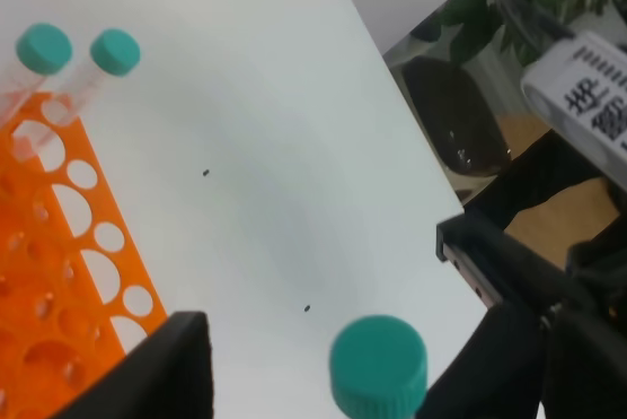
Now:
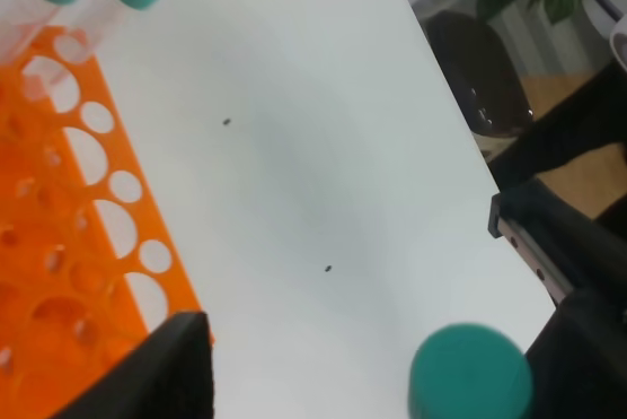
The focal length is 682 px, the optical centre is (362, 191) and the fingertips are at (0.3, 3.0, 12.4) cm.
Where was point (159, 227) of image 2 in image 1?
[141, 274]
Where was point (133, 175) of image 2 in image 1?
[116, 226]
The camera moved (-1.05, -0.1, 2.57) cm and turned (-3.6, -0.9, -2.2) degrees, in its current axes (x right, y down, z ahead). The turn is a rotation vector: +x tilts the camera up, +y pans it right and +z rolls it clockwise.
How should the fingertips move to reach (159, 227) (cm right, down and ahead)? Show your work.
Match in image 1: (141, 274)
Lens distortion: small
With the camera's turn undone = (141, 274) rotated by (3.6, 0.9, 2.2) degrees = (152, 222)
Disparity in x = 152 − 159 = -7 px, too small to triangulate
Estimated depth ≈ 35.1 cm
Right of the camera = (x − centre x) × depth ÷ focal length = (159 − 362) × 35.1 ÷ 682 = -10.4 cm
Down from the camera = (y − centre y) × depth ÷ focal length = (227 − 191) × 35.1 ÷ 682 = 1.9 cm
From the fingertips = (right, down, depth) − fingertips = (-10.4, 1.9, 35.1) − (0.3, 3.0, 12.4) = (-10.7, -1.1, 22.7) cm
Between the fingers? no
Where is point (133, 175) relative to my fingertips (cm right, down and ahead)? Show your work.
Match in image 1: (116, 226)
Lens distortion: small
With the camera's turn undone = (116, 226) rotated by (3.6, 0.9, 2.2) degrees = (128, 174)
Disparity in x = 128 − 133 = -5 px, too small to triangulate
Estimated depth ≈ 35.5 cm
Right of the camera = (x − centre x) × depth ÷ focal length = (133 − 362) × 35.5 ÷ 682 = -11.9 cm
Down from the camera = (y − centre y) × depth ÷ focal length = (175 − 191) × 35.5 ÷ 682 = -0.8 cm
From the fingertips = (right, down, depth) − fingertips = (-11.9, -0.8, 35.5) − (0.3, 3.0, 12.4) = (-12.2, -3.8, 23.1) cm
Between the fingers? no
